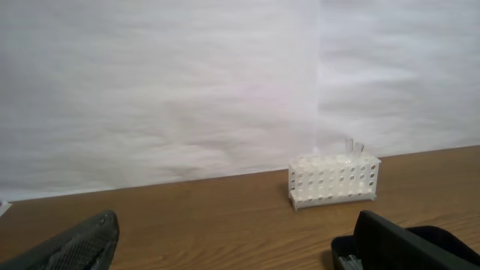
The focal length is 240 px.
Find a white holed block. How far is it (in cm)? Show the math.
Position in the image: (332, 179)
Endpoints: (289, 183), (376, 177)
Apparent size = sqrt((376 - 289)^2 + (183 - 177)^2) = 87 px
Actual size ≈ 18.6 cm
Depth = focal length * actual size / apparent size = 240 * 18.6 / 87 = 51.3 cm
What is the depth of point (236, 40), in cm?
56.3
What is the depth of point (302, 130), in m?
0.656
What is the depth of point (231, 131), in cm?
63.3
